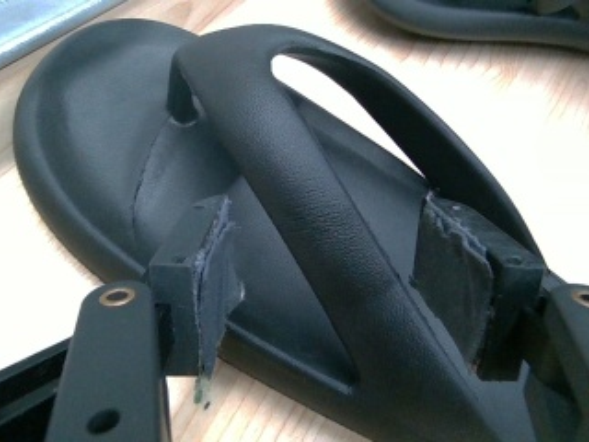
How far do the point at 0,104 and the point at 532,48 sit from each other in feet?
1.120

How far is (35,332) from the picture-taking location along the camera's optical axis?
0.424ft

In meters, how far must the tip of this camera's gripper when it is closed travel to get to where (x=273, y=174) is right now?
0.021

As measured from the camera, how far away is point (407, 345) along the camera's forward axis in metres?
0.116

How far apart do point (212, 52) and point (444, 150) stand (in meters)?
0.097

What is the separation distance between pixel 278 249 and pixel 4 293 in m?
0.094

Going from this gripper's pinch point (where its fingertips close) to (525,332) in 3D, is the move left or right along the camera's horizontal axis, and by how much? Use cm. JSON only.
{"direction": "right", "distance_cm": 3.5}

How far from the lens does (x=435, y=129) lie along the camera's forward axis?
160 millimetres

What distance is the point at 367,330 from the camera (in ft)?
0.383

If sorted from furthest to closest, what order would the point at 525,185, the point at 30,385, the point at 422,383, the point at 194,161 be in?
the point at 525,185
the point at 194,161
the point at 422,383
the point at 30,385

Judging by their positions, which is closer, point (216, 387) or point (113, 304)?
point (113, 304)

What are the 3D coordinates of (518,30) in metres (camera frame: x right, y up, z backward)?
(0.153, 0.130, -0.275)

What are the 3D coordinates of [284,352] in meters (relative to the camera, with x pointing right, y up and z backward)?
(-0.003, -0.041, -0.126)

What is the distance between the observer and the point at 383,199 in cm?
17.1

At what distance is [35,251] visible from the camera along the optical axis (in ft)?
0.459

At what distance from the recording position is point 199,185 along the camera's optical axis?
0.502 feet

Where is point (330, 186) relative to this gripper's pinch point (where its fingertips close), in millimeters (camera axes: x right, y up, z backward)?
(3, 12, -5)

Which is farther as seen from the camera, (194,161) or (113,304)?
(194,161)

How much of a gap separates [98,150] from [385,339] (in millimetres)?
122

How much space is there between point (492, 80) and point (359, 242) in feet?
0.705

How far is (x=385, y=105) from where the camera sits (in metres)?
0.160

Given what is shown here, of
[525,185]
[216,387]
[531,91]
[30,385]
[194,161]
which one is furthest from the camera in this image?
[531,91]

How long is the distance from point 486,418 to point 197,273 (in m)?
0.082

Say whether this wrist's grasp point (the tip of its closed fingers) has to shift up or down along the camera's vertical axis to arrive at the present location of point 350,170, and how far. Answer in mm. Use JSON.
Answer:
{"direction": "up", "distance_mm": 24}

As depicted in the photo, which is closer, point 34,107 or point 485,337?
point 485,337

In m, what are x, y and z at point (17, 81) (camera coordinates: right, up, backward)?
(-0.119, 0.059, -0.167)

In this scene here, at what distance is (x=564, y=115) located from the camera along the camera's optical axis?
0.901 feet
